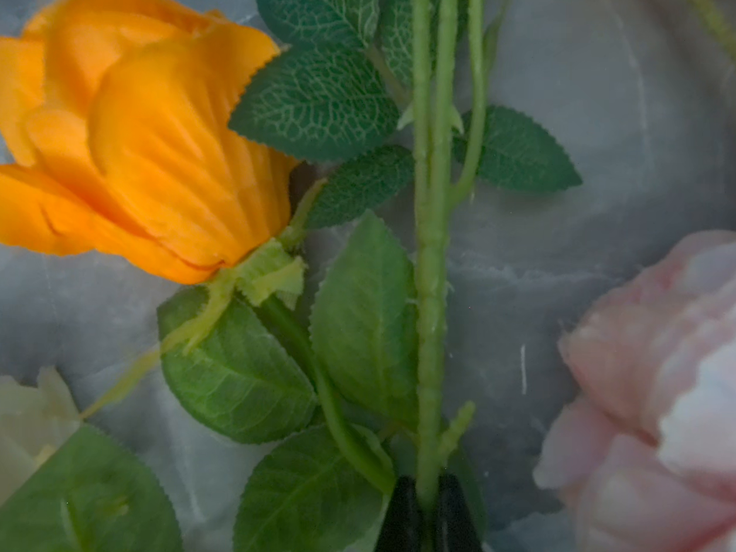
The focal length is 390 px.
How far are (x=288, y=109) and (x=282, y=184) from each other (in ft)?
0.053

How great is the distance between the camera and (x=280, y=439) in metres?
0.112

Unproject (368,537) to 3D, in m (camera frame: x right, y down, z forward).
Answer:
(0.001, 0.067, 0.110)

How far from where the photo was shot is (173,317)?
120 mm

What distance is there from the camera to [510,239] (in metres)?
0.100

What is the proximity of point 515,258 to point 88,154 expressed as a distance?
93 millimetres

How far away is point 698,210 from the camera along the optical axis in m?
0.085

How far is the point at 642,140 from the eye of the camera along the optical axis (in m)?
0.090

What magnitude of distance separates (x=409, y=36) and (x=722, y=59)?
0.077 meters

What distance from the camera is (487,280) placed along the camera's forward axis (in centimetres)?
10.2

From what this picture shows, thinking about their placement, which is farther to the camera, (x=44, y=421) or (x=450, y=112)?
(x=44, y=421)

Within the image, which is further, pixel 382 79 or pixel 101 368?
pixel 101 368

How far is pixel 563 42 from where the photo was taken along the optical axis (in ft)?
0.317

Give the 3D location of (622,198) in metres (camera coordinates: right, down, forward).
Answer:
(0.064, -0.018, 0.091)

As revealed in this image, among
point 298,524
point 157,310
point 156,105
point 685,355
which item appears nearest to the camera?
point 685,355

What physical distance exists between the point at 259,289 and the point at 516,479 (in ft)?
0.257

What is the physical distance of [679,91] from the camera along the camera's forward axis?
0.285 feet
